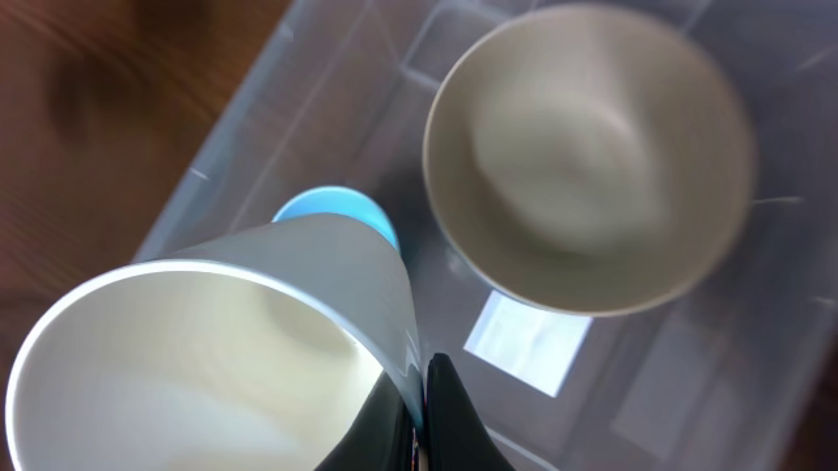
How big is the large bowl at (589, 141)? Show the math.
Physical size ≈ 16.7 cm
Edge pixels: (474, 46), (704, 275)
Size in pixels = √((704 − 474)² + (275 − 46)²) = 325 px
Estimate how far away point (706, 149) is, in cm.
22.7
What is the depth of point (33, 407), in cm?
8.8
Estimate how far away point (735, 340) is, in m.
0.296
